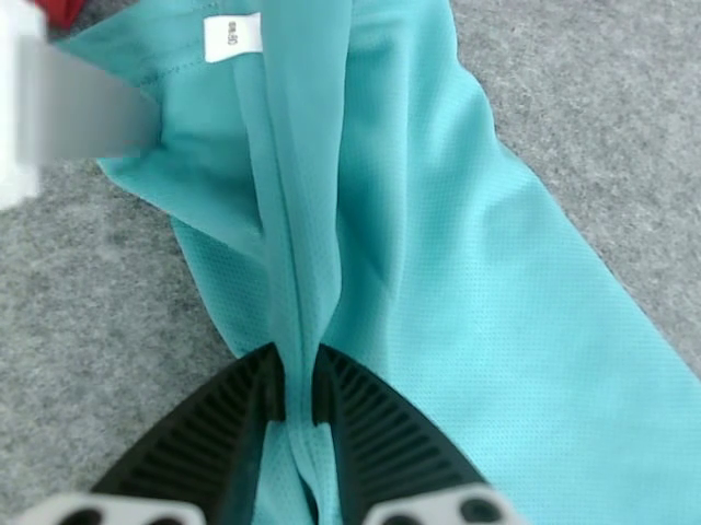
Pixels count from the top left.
is the camera less than 0.3 metres away from the spot at pixel (445, 410)
Answer yes or no.

yes

What is the range offset of the spot at pixel (89, 195) behind the spot at pixel (374, 498)?

0.077 metres

What depth would a depth sensor at the camera report for the spot at pixel (197, 382)?

0.151 metres

